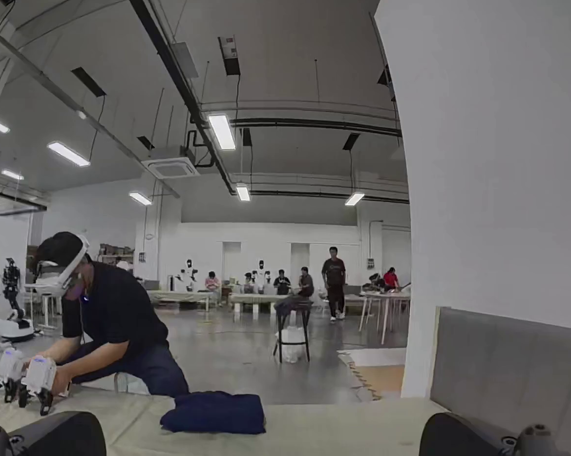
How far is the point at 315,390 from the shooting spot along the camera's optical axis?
2.10 meters

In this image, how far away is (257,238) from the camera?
25.973 ft

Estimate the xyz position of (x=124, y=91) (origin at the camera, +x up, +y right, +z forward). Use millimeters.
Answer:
(3380, -3588, 5369)

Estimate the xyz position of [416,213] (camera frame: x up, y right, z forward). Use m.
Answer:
(0.104, 0.742, 1.483)

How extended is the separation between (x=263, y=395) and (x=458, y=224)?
6.229ft

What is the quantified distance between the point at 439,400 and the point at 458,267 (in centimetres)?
56.6

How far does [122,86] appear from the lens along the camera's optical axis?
17.003 feet

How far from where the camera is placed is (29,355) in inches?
78.60

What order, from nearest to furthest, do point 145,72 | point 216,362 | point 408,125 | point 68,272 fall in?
point 68,272, point 408,125, point 216,362, point 145,72

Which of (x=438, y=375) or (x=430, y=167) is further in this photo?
(x=430, y=167)

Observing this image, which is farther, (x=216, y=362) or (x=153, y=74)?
(x=153, y=74)

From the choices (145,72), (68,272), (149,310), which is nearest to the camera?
(68,272)

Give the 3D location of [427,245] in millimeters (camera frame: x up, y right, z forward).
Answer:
(-62, 745, 1352)

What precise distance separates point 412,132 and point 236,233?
677.4 cm

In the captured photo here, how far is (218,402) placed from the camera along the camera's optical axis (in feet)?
2.37

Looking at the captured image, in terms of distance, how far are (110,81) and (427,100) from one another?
639.1 cm

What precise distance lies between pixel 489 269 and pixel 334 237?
7342 mm

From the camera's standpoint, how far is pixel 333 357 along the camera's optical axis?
3151 mm

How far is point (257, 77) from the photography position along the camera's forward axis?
5596 mm

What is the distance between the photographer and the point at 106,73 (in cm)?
467.7

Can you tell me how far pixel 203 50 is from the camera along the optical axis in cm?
473.9

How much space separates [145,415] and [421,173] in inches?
66.94

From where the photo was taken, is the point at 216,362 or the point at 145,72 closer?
the point at 216,362
